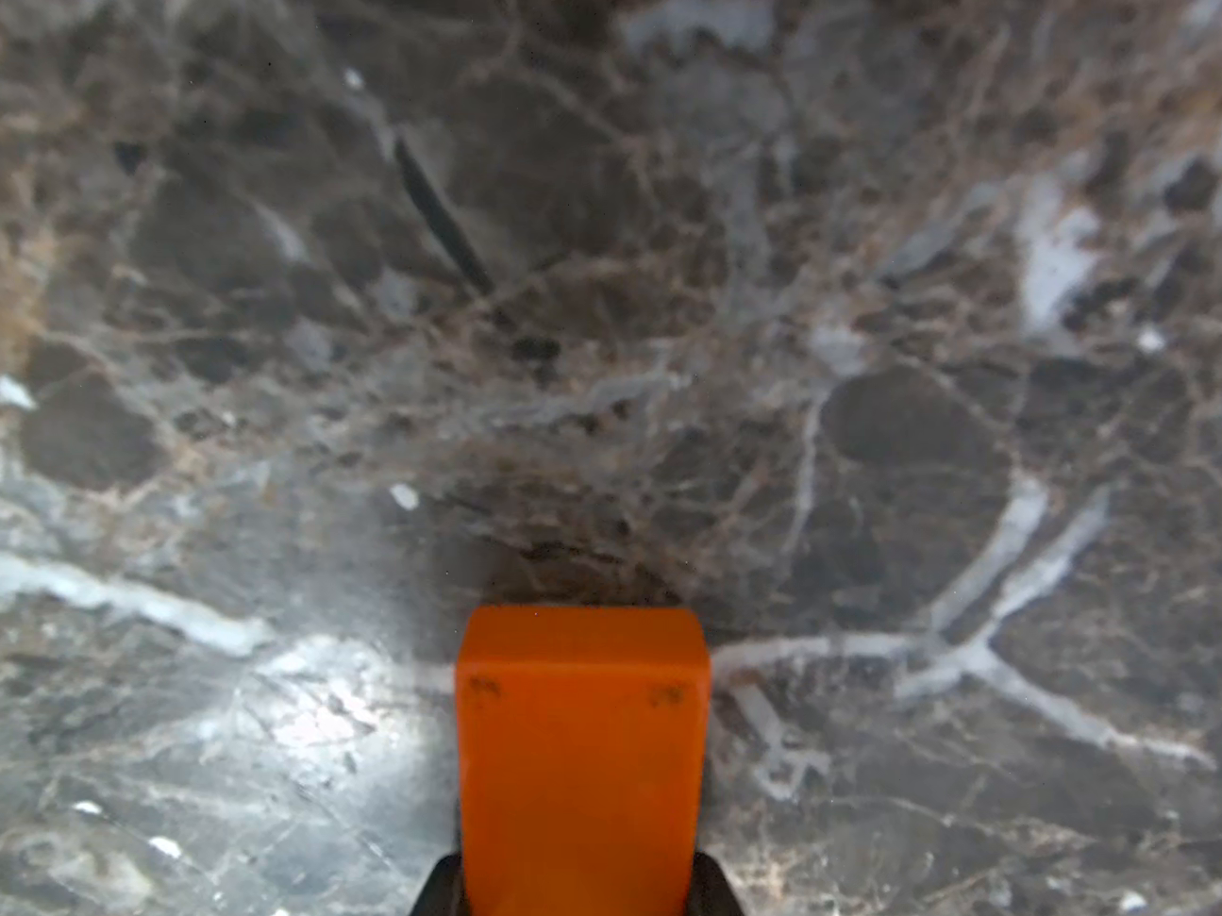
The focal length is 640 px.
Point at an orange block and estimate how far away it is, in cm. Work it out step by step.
Pixel: (580, 686)
Edge pixels: (462, 838), (694, 838)
Size in the image = 694 - 462 = 232 px
Physical size: about 2.8 cm
Depth = focal length * physical size / size in the image = 640 * 2.8 / 232 = 7.7 cm
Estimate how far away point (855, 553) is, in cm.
8.4
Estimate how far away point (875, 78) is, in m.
0.066
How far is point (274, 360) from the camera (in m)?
0.074
